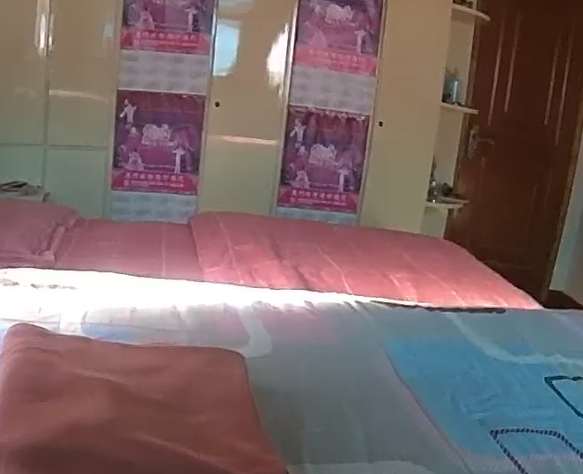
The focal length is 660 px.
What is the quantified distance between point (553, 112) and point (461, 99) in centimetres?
67.3

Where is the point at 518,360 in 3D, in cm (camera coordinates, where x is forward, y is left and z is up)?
(86.9, -31.5, -15.7)

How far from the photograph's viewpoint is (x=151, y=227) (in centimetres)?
230.2

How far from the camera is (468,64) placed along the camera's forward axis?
11.044ft

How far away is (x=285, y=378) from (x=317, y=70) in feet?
7.752

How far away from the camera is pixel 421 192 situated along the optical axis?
319.8 centimetres

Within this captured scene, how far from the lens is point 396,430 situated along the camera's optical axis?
646 millimetres

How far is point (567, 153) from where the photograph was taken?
374.9 cm

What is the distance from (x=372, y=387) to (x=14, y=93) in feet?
7.881

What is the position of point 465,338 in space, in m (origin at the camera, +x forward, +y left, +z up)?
(0.912, -0.248, -0.135)

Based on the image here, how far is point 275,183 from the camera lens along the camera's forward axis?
3.003 meters

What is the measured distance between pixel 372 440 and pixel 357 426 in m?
0.025

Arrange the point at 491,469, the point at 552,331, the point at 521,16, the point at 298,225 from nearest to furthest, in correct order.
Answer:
the point at 491,469 → the point at 552,331 → the point at 298,225 → the point at 521,16

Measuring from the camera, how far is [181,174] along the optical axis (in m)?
2.892

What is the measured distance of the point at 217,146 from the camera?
289.8 centimetres

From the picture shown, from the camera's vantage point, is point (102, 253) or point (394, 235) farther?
point (394, 235)

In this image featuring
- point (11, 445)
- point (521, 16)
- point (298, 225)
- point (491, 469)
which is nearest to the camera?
point (11, 445)

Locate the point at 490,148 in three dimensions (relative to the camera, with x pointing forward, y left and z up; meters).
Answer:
(3.620, -1.119, 0.520)

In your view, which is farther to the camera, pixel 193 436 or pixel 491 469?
pixel 491 469

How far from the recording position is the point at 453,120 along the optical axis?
11.213 feet

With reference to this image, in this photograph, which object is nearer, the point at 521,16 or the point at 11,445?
the point at 11,445

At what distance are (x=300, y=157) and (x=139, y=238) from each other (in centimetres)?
107.6

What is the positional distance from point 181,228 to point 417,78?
1.403 m
